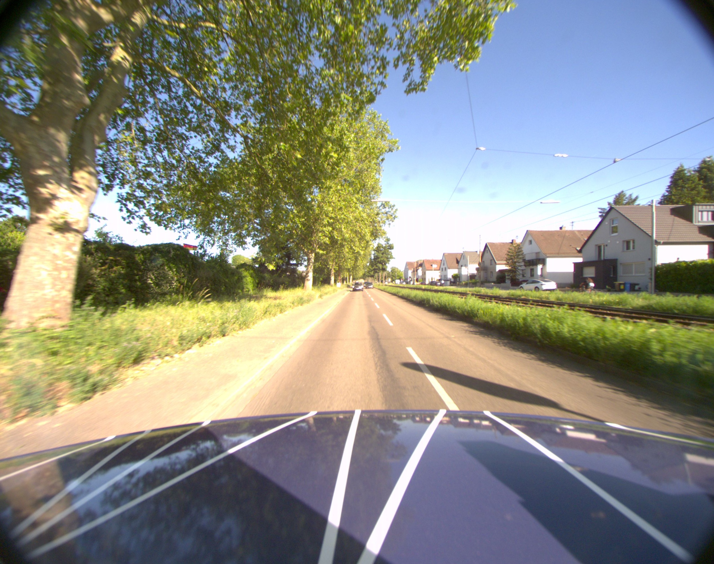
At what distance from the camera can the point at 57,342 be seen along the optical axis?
3.69 meters

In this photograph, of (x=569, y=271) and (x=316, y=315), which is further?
(x=569, y=271)

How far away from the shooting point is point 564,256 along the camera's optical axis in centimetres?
4050

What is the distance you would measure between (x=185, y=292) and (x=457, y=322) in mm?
14780

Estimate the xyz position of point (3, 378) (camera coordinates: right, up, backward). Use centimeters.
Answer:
(-413, -109, -292)

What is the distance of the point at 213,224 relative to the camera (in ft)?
36.6

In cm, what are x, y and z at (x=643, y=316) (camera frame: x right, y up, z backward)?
(1212, -134, -1067)

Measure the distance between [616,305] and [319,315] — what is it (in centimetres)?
1522

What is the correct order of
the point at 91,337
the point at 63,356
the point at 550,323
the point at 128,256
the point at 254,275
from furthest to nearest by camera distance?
the point at 254,275
the point at 128,256
the point at 550,323
the point at 91,337
the point at 63,356

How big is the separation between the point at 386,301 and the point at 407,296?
2191 millimetres

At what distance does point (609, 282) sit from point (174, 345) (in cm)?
4134

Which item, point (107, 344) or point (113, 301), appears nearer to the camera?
point (107, 344)

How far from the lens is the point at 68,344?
3.76 meters

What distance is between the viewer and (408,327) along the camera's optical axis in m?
9.01

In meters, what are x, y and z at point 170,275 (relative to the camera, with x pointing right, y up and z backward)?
(-10.08, 0.52, -13.42)

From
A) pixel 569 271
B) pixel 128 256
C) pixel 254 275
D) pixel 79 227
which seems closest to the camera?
pixel 79 227

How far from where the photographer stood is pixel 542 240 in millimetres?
42651

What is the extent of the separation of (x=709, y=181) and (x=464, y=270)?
4132 cm

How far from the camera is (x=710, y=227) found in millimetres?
25895

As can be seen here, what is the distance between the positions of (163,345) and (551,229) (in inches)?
2198

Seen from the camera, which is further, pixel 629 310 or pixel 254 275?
pixel 254 275

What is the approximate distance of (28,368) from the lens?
3139 mm

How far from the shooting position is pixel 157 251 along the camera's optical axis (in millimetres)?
13162
